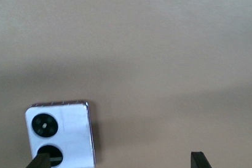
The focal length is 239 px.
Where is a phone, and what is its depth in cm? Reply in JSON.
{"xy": [60, 135], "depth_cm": 27.5}
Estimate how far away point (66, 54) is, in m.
0.277
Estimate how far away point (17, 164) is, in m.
0.302
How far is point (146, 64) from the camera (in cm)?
27.9
